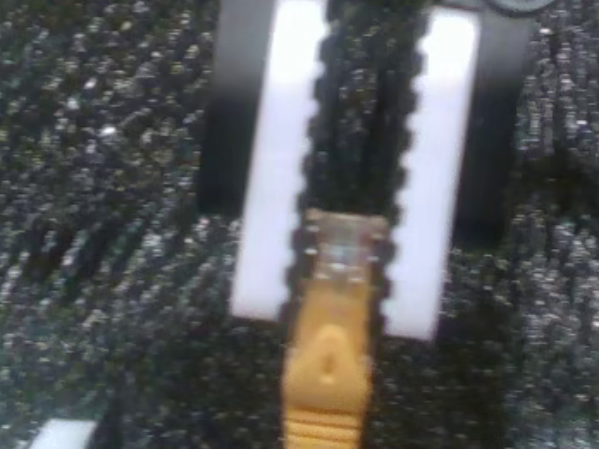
Less than 900mm between the lens and pixel (589,28)? Return JSON.
Answer: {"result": true}
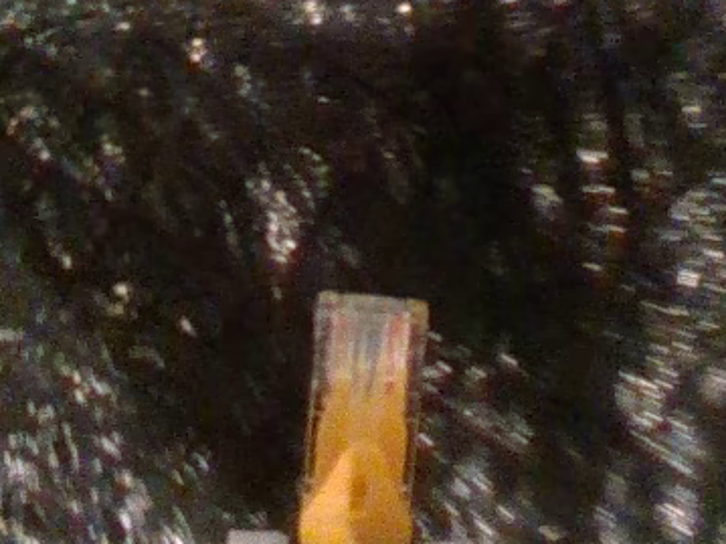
Less than 90mm between the lens and pixel (110,528)? Return JSON.
Answer: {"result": false}
